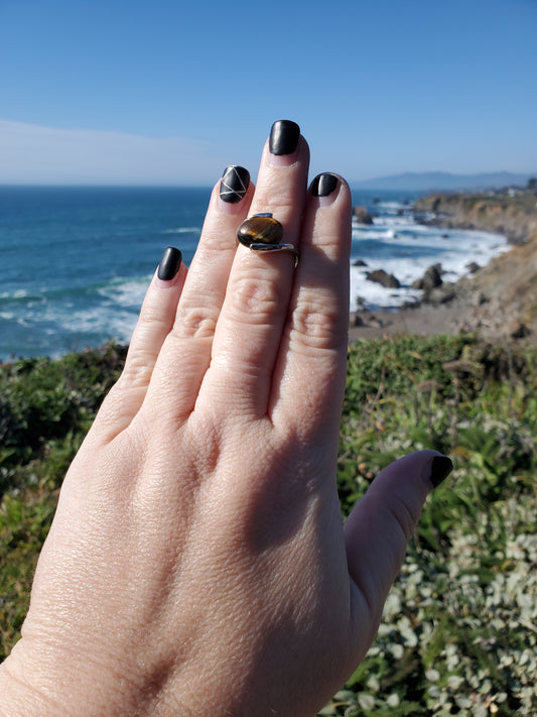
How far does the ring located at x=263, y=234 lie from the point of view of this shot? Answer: It's roughly 189 mm from the lens.
